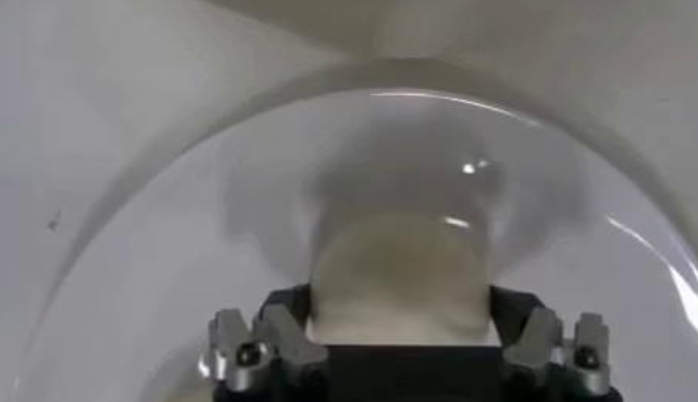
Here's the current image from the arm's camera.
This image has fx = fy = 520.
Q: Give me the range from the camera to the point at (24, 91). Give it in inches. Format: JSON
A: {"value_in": 9.6}
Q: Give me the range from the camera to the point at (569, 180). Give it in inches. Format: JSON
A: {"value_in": 9.2}
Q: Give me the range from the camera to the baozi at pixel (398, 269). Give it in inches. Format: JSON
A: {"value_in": 8.9}
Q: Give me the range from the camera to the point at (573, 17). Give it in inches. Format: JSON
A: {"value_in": 9.8}
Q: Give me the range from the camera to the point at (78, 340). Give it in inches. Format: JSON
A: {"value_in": 8.7}
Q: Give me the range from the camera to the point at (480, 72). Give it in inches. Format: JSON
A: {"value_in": 9.7}
